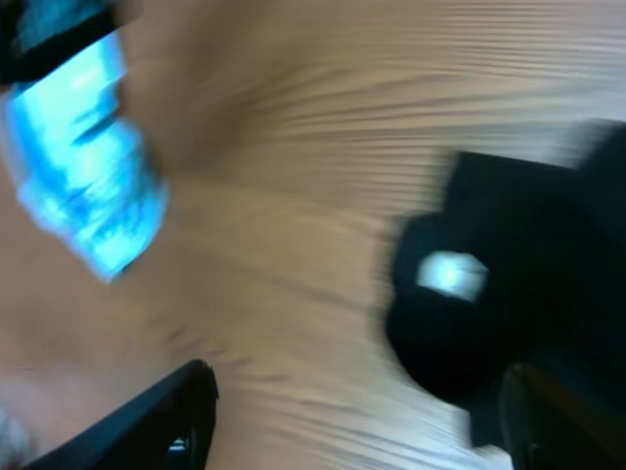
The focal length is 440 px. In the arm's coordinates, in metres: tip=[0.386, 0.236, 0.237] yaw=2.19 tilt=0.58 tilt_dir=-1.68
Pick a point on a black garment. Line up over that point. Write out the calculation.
Black garment: at (619, 243)
Spot straight below the gripper: (508, 256)
Gap right in the image ≈ 0.069 m
Gap up in the image ≈ 0.012 m
Image right, in the arm's axes = (cos(yaw), sin(yaw)) = (cos(2.19), sin(2.19)) = (-0.580, 0.814)
Image up, in the arm's axes = (-sin(yaw), cos(yaw)) = (-0.814, -0.580)
Move = gap right * image right + gap up * image up = 0.069 * (-0.580, 0.814) + 0.012 * (-0.814, -0.580) = (-0.050, 0.049) m
Goal = tip + move = (0.386, 0.236) + (-0.050, 0.049) = (0.336, 0.285) m
Distance to move = sqrt((-0.050)^2 + 0.049^2) = 0.070 m
Lined up before moving (within 0.02 m)? 0.070 >= 0.02, so no
